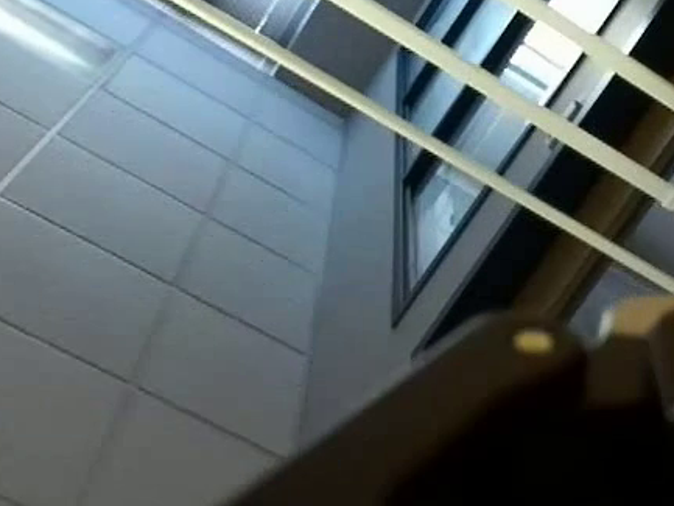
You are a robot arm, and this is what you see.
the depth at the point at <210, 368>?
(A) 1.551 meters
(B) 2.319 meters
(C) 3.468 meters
C
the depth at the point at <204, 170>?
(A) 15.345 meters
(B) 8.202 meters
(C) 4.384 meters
C
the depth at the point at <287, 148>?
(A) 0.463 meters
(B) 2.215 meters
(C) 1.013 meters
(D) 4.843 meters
D
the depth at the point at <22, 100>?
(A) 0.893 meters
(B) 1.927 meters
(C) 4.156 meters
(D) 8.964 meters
C
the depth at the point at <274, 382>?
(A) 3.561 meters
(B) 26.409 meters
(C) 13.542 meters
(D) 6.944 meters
A
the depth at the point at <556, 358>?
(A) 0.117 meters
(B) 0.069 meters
A
